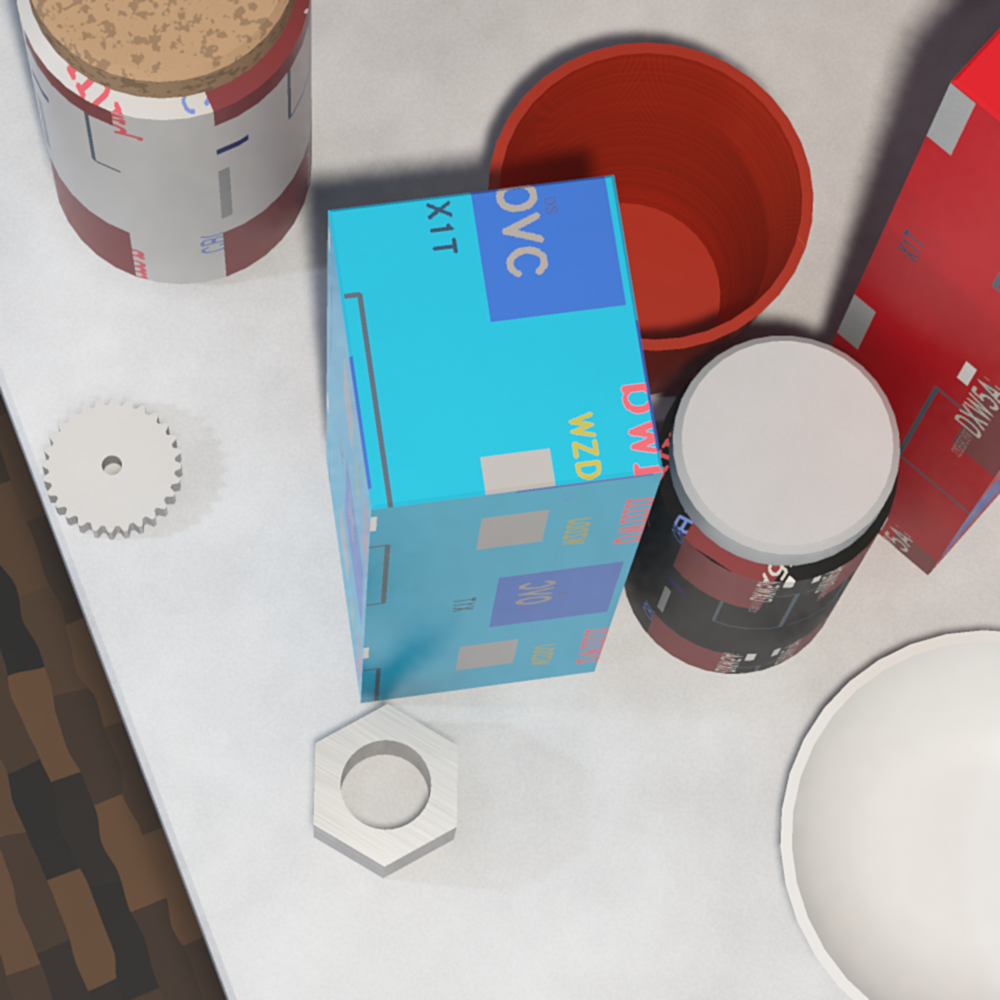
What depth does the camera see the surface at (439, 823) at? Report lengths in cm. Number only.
96.1
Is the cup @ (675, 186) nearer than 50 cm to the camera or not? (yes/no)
no
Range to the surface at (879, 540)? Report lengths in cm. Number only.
100.9
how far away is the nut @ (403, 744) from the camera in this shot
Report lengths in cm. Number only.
96.7
